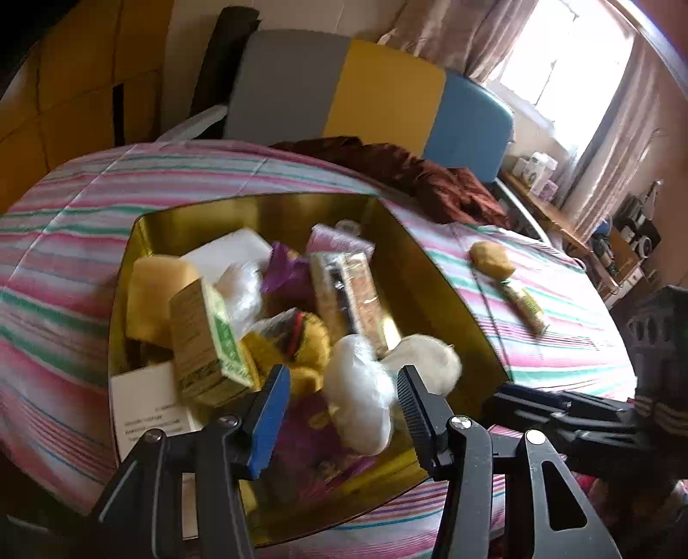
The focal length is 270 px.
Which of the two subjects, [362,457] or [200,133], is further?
[200,133]

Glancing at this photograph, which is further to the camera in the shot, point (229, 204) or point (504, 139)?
point (504, 139)

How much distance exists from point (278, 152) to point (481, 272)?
42.0 centimetres

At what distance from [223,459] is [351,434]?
0.265ft

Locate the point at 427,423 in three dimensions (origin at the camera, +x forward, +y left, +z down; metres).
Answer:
(0.078, -0.028, 0.041)

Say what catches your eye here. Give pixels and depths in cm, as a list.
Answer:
- green box (207, 344): 12.3 cm
- beige cloth roll (426, 359): 17.6 cm
- gold tin (434, 275): 24.9 cm

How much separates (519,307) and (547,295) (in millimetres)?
171

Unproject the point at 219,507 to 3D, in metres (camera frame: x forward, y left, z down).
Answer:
(0.042, 0.028, 0.048)

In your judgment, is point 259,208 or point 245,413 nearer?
point 245,413

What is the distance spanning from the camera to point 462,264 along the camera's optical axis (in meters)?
0.37

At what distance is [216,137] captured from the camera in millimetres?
783

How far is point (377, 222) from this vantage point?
30.9 cm

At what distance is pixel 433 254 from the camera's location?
356 millimetres

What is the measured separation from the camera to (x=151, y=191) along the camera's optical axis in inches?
11.68

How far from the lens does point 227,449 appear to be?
65 mm

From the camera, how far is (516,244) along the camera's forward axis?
0.52 m

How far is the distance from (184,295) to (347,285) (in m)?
0.12

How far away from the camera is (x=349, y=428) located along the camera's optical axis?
12.6 centimetres
